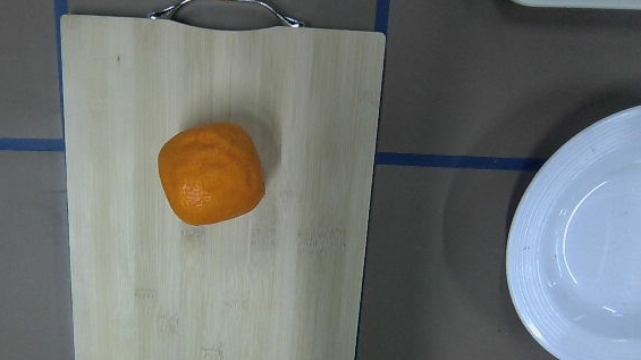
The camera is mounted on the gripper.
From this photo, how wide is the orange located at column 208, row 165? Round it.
7 centimetres
